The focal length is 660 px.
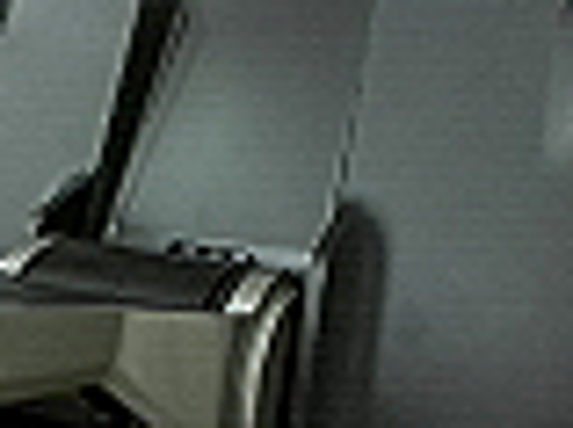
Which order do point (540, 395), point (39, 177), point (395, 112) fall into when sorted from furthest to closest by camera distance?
point (39, 177) → point (395, 112) → point (540, 395)

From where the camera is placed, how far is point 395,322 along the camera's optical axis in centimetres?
39.6

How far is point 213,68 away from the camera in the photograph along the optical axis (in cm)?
53.4

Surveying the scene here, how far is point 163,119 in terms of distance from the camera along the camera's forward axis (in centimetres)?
53.3

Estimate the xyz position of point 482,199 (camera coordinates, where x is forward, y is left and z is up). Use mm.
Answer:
(404, -124, 9)

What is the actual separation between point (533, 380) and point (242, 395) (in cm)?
16.8

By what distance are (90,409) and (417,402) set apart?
0.618ft

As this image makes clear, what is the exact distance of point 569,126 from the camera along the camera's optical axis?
39.8cm

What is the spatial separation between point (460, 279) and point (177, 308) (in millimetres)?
173

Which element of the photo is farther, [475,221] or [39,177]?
[39,177]

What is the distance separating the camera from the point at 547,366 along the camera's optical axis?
1.210 feet

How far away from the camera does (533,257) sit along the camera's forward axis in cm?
38.7

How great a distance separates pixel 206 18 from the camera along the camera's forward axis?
0.552m

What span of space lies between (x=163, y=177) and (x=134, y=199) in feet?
0.091

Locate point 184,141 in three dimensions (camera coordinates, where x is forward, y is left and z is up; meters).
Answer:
(0.521, 0.078, 0.057)

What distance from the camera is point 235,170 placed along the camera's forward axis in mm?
499

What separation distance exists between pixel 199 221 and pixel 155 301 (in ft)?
0.514

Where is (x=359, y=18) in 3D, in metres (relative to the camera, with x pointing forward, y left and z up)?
(0.503, -0.056, 0.151)

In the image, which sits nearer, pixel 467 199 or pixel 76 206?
pixel 467 199

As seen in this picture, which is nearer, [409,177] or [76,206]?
[409,177]

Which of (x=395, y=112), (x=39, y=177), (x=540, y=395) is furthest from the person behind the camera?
(x=39, y=177)

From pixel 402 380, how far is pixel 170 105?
288 millimetres

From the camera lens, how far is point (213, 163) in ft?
1.661
